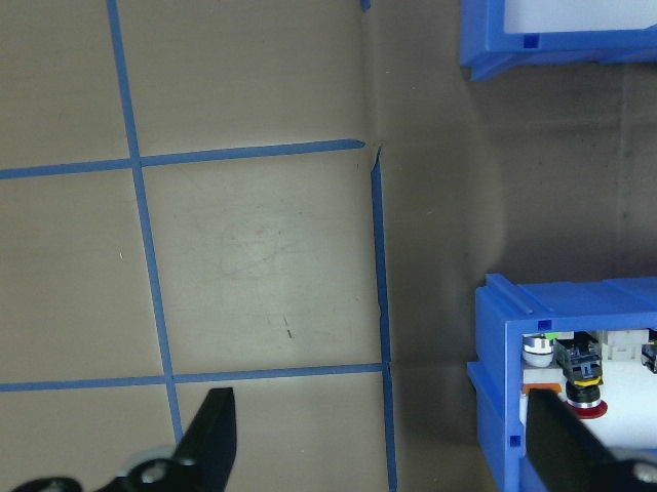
[request] Determine the distance from the surface at (506, 195) to the surface at (266, 86). Answer in centimeters.
[reply] 25.8
[request] Are the camera and the surface at (558, 216) separated by more than 24 centimetres?
[reply] Yes
[request] Not the pixel distance, the real one: how far is the surface at (210, 166) from the surface at (619, 193) in centimeters?
[reply] 40.3
[request] More than 20 centimetres between the camera and the surface at (506, 195)?
[reply] Yes
